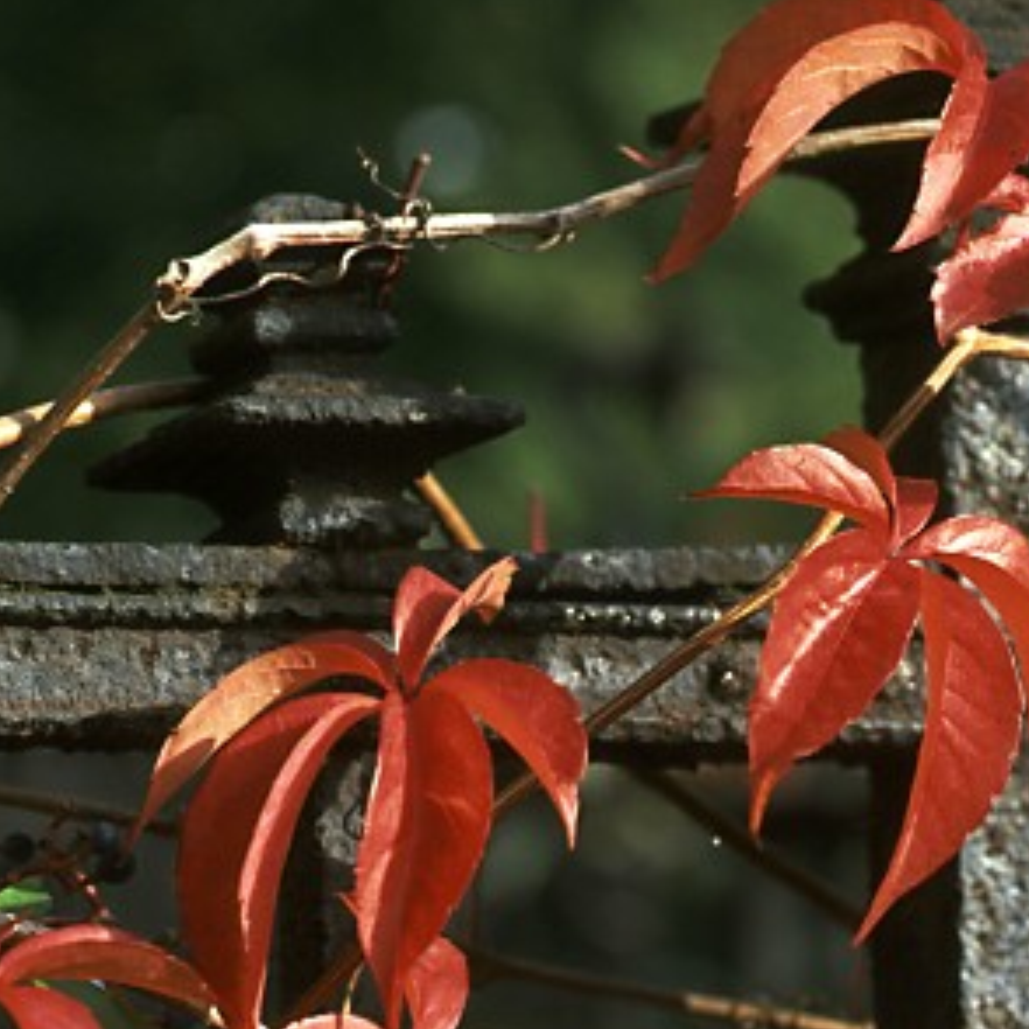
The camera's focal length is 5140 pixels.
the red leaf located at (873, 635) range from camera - 117.2 centimetres.
